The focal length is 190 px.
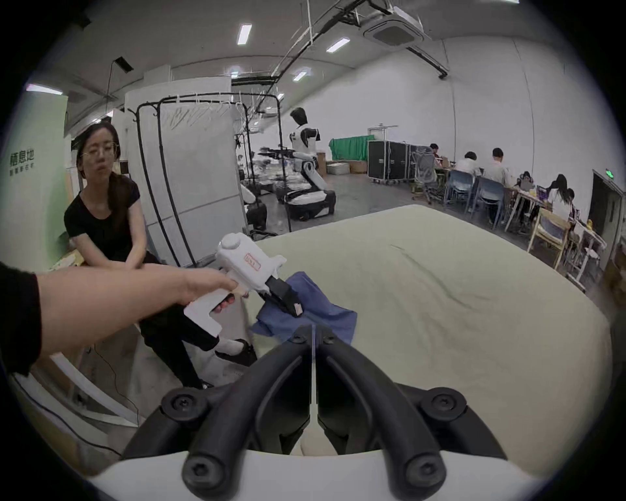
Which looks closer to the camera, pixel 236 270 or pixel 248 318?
pixel 236 270

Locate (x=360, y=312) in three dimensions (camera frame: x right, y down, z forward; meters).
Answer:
(0.132, 0.172, 0.487)

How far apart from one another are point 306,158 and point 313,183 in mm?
447

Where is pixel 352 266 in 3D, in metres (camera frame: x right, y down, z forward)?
(0.148, 0.059, 0.682)

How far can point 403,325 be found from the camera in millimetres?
429

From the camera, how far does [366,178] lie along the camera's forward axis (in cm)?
625.2

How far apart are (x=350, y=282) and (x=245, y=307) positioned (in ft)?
1.155

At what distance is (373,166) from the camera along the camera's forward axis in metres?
4.924

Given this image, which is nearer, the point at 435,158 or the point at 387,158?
the point at 435,158

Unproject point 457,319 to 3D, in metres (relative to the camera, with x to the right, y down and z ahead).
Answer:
(0.418, 0.197, 0.405)

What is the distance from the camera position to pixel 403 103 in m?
4.777

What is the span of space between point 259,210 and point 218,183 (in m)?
0.723

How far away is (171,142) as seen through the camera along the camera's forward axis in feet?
3.358

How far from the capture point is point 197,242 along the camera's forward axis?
60.40 inches

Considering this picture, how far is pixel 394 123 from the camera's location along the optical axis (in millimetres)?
5570

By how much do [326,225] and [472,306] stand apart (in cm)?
82.5

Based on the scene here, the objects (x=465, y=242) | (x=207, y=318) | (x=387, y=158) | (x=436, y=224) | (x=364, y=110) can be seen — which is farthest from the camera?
(x=364, y=110)

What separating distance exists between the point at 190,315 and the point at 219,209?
155.0 centimetres

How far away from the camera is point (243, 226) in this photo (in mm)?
1840

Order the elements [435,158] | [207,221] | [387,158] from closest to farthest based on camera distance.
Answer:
1. [207,221]
2. [435,158]
3. [387,158]

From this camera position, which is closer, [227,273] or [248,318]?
[227,273]

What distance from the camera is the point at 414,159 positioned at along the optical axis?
3.035 meters

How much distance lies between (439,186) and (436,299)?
3739mm
